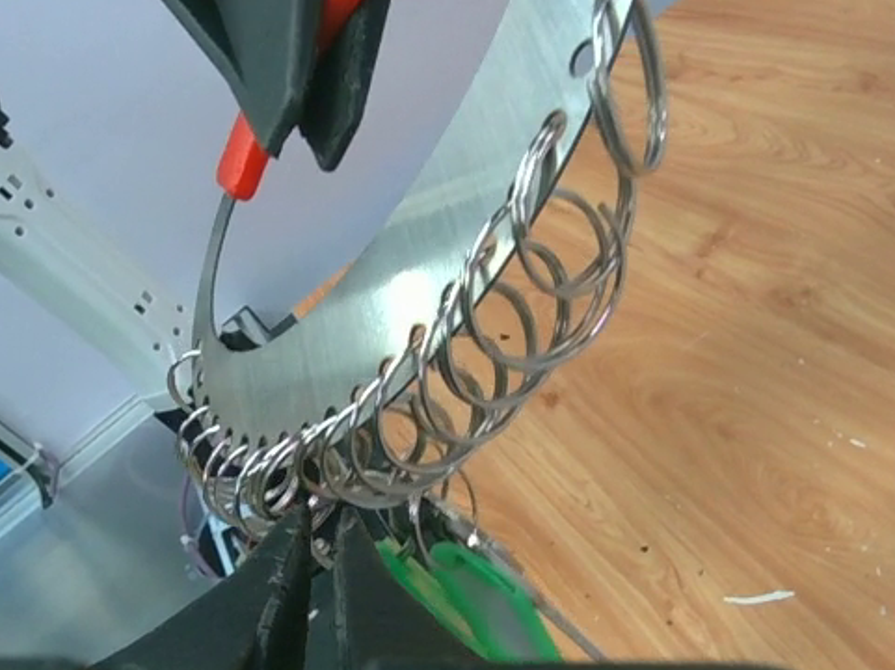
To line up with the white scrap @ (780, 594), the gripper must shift right.
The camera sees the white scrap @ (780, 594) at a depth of 410 millimeters.
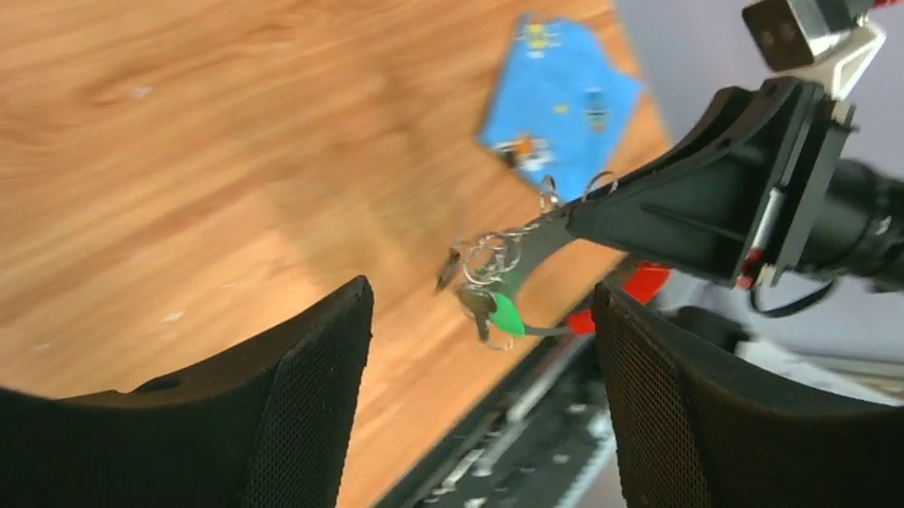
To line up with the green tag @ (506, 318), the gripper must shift right.
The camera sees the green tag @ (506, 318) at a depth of 293 millimeters.
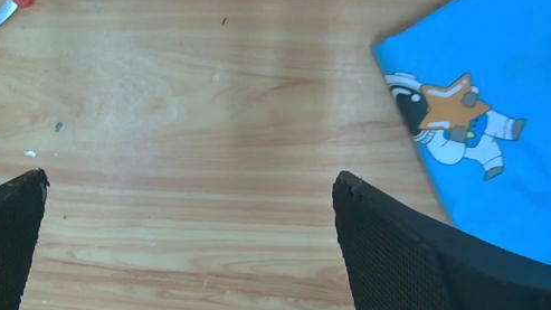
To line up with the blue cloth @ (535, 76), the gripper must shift right.
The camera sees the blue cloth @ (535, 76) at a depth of 230 millimeters.
